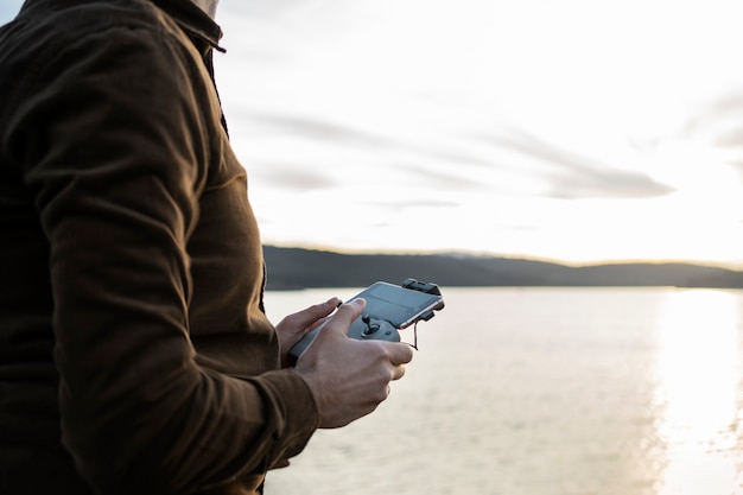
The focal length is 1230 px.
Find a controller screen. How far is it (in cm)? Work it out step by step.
Position in the image: (397, 303)
Opposite edges: (359, 296), (434, 304)
Size in pixels = sqrt((434 - 359)^2 + (304 - 296)^2) = 75 px
Physical size ≈ 7.9 cm
Distance = focal length * physical size / size in pixels = 1230 * 7.9 / 75 = 129.6 cm
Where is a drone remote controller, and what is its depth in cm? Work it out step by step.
Position in the image: (387, 311)
Opposite edges: (290, 350), (439, 291)
Size in pixels = sqrt((439 - 290)^2 + (350 - 291)^2) = 160 px
Physical size ≈ 16.5 cm
Distance = focal length * physical size / size in pixels = 1230 * 16.5 / 160 = 126.8 cm
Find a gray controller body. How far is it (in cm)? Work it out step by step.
Position in the image: (355, 331)
Opposite edges: (290, 350), (394, 327)
Size in pixels = sqrt((394 - 290)^2 + (350 - 327)^2) = 107 px
Physical size ≈ 10.5 cm
Distance = focal length * physical size / size in pixels = 1230 * 10.5 / 107 = 120.7 cm
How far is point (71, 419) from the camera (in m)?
0.949
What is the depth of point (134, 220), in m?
0.927
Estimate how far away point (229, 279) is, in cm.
104.5
